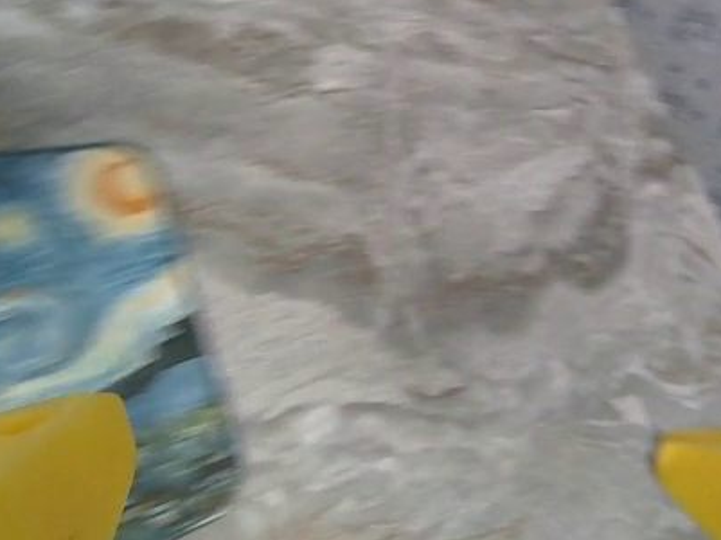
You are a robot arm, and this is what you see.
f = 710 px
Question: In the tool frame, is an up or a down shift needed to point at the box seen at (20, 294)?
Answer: For pointing at the box seen at (20, 294), the required vertical shift in the gripper's own frame is down.

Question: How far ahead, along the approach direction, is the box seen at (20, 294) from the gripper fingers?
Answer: I'd say 0.101m.

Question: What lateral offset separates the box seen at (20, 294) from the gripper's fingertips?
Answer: 0.130m left to line up with the box seen at (20, 294).

